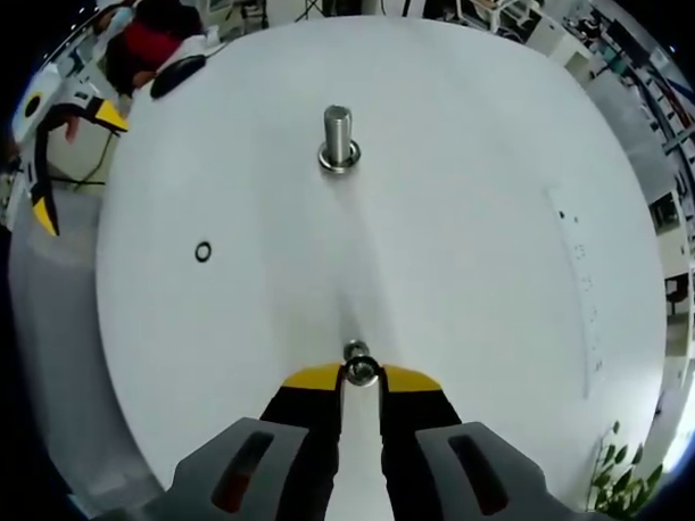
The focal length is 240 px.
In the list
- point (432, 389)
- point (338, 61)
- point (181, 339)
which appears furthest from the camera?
point (338, 61)

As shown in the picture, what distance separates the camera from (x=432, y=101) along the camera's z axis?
23.0 cm

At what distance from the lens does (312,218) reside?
196 millimetres

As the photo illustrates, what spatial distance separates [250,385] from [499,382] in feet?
0.72

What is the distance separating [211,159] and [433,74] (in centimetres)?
30.3

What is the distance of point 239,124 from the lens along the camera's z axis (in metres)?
0.22

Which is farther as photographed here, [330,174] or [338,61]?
[338,61]

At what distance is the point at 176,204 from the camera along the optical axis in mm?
197

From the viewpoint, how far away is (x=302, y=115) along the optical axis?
220 millimetres

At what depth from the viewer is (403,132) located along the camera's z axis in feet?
0.71

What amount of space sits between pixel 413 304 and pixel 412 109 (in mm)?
208

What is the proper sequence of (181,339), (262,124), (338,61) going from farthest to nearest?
(338,61)
(262,124)
(181,339)

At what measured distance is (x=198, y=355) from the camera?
0.557 feet

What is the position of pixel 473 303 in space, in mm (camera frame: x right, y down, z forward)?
(107, 36, 184)

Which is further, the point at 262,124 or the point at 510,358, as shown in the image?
the point at 262,124

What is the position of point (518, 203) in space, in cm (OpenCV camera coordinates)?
(18.1, -6.2, 20.6)

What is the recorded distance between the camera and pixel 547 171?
0.22 m

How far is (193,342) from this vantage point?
6.76 inches

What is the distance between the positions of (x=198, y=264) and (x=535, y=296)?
32.1cm

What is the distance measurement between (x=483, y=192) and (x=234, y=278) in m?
0.24

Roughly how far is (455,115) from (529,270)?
19.2cm

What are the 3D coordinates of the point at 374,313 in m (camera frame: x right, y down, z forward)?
(0.021, 0.040, 0.181)

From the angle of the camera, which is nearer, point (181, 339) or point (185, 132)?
point (181, 339)
